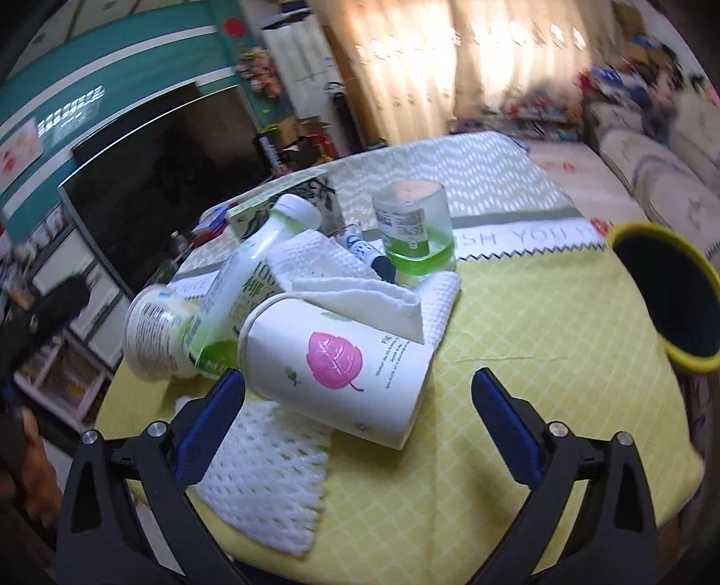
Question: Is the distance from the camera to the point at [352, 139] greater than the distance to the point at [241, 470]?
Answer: yep

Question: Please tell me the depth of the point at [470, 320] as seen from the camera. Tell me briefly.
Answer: It's 17.4 cm away.

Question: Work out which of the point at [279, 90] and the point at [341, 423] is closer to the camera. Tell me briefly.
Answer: the point at [341, 423]

